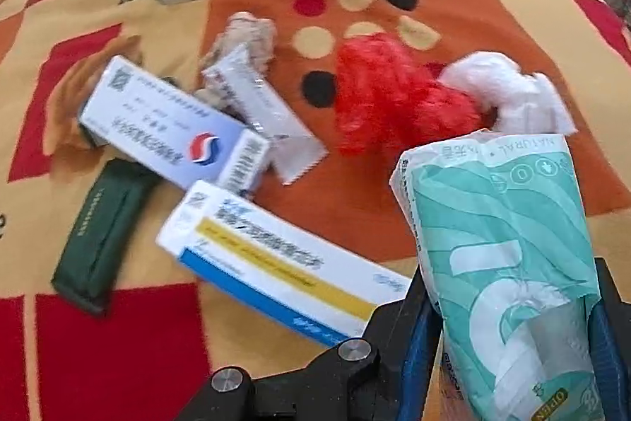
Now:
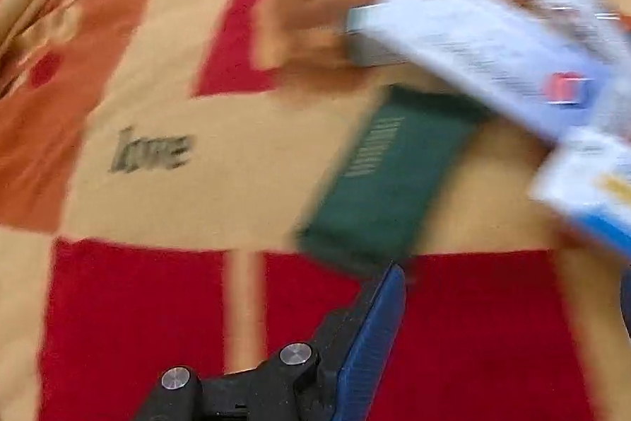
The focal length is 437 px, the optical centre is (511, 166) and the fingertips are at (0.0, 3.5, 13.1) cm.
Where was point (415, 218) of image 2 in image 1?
[113, 262]
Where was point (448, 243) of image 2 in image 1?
[135, 280]
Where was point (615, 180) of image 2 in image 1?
[213, 223]
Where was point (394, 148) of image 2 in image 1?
[96, 212]
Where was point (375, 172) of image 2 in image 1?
[84, 232]
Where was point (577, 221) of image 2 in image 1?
[180, 261]
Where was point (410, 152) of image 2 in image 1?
[107, 213]
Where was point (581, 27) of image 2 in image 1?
[226, 89]
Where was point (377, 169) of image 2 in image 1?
[86, 230]
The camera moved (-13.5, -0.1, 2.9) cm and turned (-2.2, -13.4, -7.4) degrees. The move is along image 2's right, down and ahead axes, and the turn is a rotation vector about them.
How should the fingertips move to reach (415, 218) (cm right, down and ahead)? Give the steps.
Same point in image 1: (113, 262)
Lens distortion: too large to triangulate
Depth by eye ≈ 16.3 cm
Right of the camera = (x - centre x) × depth / focal length = (415 - 511) × 16.3 / 437 = -3.6 cm
Down from the camera = (y - centre y) × depth / focal length = (218 - 166) × 16.3 / 437 = 1.9 cm
From the fingertips = (right, down, depth) - fingertips = (-3.6, 1.9, 16.3) - (0.0, 3.5, 13.1) = (-3.6, -1.6, 3.2) cm
Would the fingertips close on that exact spot? no
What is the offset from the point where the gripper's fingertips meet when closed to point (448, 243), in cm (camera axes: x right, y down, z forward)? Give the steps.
Same point in image 1: (135, 280)
Lens distortion: too large to triangulate
Depth by eye ≈ 16.7 cm
Right of the camera = (x - centre x) × depth / focal length = (448 - 511) × 16.7 / 437 = -2.4 cm
Down from the camera = (y - centre y) × depth / focal length = (243 - 166) × 16.7 / 437 = 2.9 cm
From the fingertips = (right, down, depth) - fingertips = (-2.4, 2.9, 16.7) - (0.0, 3.5, 13.1) = (-2.4, -0.6, 3.6) cm
Would the fingertips close on that exact spot? no
